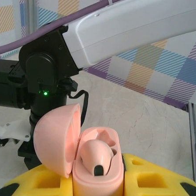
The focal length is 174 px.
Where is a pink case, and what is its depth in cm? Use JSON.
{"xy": [97, 182], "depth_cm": 5.9}
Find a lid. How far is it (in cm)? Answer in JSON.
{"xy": [56, 140], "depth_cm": 6.0}
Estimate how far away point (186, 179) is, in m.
0.061
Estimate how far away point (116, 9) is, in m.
0.182
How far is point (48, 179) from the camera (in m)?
0.067
